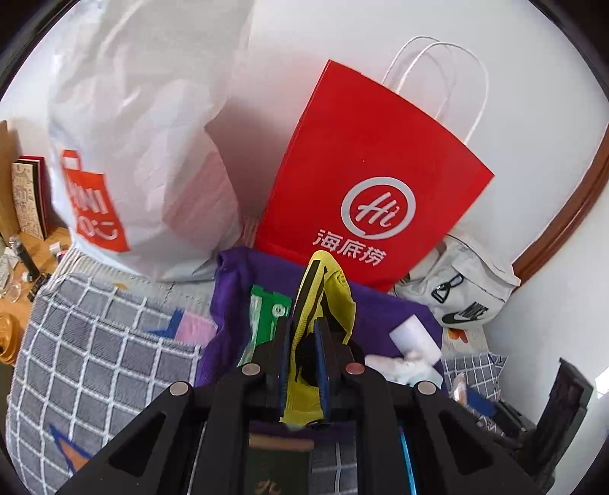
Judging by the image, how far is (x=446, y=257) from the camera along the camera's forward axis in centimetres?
32.1

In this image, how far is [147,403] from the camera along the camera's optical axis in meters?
0.166

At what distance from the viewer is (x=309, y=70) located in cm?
21.3

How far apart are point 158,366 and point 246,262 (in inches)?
6.32

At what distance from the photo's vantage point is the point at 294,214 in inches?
10.10

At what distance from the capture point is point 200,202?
0.602 ft

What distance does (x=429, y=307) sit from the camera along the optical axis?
0.368 metres

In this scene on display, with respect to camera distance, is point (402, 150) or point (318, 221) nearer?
point (402, 150)

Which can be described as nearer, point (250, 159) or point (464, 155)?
point (464, 155)

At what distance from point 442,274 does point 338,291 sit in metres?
0.290

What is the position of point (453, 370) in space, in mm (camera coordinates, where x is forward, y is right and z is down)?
(350, 295, 205)

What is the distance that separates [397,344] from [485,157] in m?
0.362

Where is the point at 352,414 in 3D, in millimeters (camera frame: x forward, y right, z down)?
(63, 17, 48)

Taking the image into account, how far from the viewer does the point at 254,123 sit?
26.4cm

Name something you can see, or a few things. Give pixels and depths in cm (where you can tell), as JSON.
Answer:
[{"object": "white Miniso plastic bag", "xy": [133, 133], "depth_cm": 9.9}, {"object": "purple towel", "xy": [385, 308], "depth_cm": 35.0}, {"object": "wooden side table", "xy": [20, 269]}]

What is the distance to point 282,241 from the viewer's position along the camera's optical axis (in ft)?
0.957

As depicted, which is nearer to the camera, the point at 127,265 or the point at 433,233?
the point at 127,265

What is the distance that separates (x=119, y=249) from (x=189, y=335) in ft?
0.397
